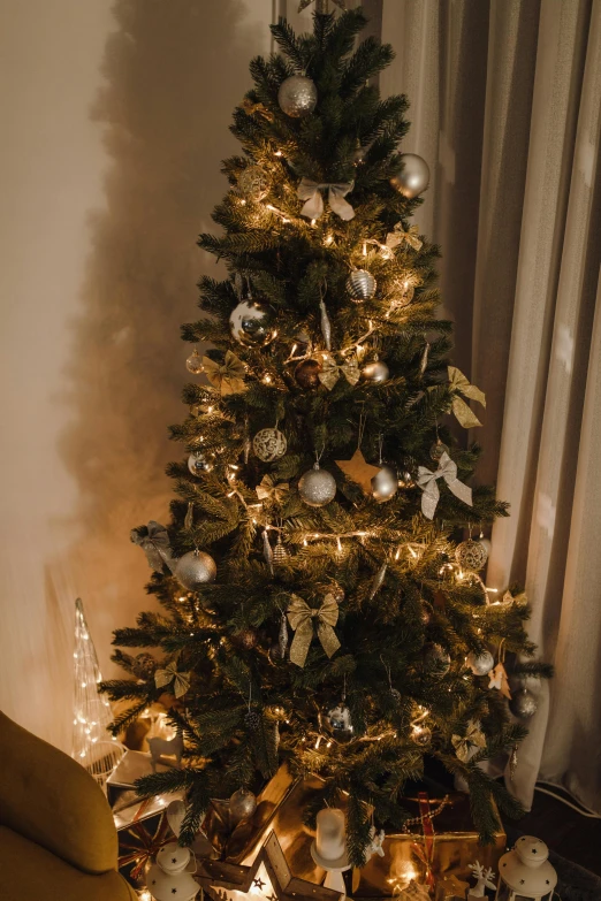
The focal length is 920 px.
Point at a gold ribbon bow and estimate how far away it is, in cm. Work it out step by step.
Location: (306, 627)
Opposite edges: (302, 665), (326, 595)
Size in the image = sqrt((326 - 302)**2 + (665 - 595)**2) = 74 px
Real size ~ 14.3 cm
Distance = focal length * real size / size in the image = 920 * 14.3 / 74 = 177.8 cm
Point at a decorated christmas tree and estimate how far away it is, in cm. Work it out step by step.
Location: (328, 481)
Opposite edges: (317, 15), (351, 861)
Size in the image = sqrt((351 - 317)**2 + (861 - 15)**2) = 847 px
Real size ~ 168.6 cm
Distance = focal length * real size / size in the image = 920 * 168.6 / 847 = 183.1 cm
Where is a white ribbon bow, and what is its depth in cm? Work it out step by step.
Location: (434, 489)
Opposite edges: (421, 511), (456, 464)
Size in the image = sqrt((456 - 421)**2 + (511 - 464)**2) = 59 px
Real size ~ 11.3 cm
Distance = focal length * real size / size in the image = 920 * 11.3 / 59 = 176.2 cm
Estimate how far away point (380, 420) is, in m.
1.77
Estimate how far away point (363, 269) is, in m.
1.75
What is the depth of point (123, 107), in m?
2.21
